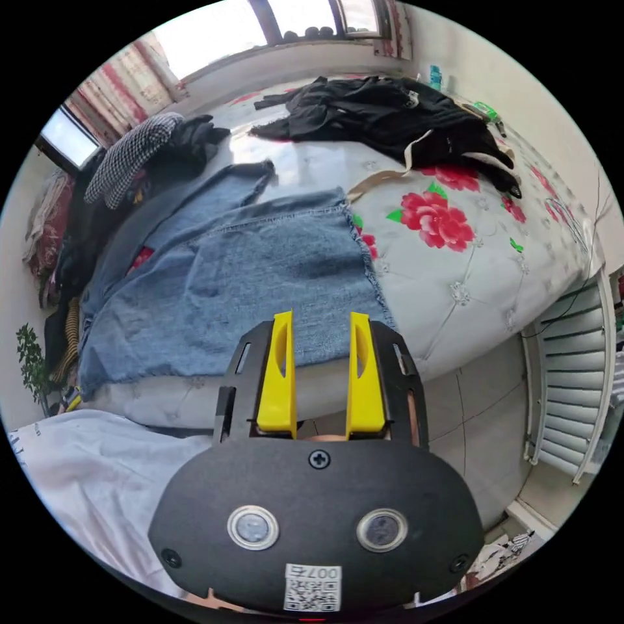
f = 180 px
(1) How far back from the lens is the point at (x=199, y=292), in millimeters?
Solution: 277 mm
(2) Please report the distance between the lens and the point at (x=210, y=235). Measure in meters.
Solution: 0.297 m
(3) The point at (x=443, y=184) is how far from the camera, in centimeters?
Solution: 26.3 cm
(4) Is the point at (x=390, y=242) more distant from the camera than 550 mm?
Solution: no
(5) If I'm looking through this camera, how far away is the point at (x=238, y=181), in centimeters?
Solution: 34.8 cm
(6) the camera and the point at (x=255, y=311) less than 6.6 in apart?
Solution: no
